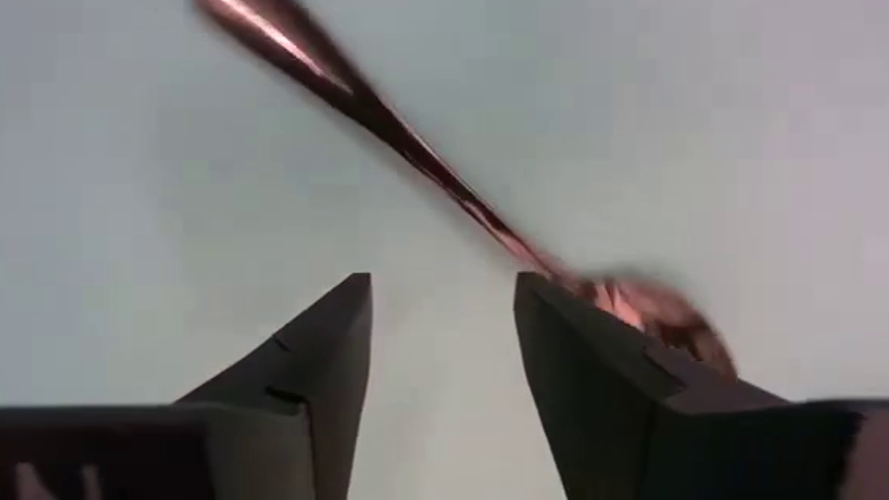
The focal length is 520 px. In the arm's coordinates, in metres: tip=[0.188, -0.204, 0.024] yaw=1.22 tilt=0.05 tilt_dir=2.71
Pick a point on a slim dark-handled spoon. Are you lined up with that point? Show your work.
Slim dark-handled spoon: pixel (442, 183)
Going straight down, the gripper lands at: (447, 248)
Gap right in the image: about -0.001 m
Gap up in the image: about 0.019 m
Image right, in the arm's axes = (cos(yaw), sin(yaw)) = (cos(1.22), sin(1.22)) = (0.344, 0.939)
Image up, in the arm's axes = (-sin(yaw), cos(yaw)) = (-0.939, 0.344)
Move = gap right * image right + gap up * image up = -0.001 * (0.344, 0.939) + 0.019 * (-0.939, 0.344) = (-0.018, 0.006) m
New position = tip + move = (0.188, -0.204) + (-0.018, 0.006) = (0.170, -0.198) m
Length of the move = sqrt((-0.018)^2 + 0.006^2) = 0.019 m
Lined up (within 0.02 m)? 0.019 < 0.02, so yes
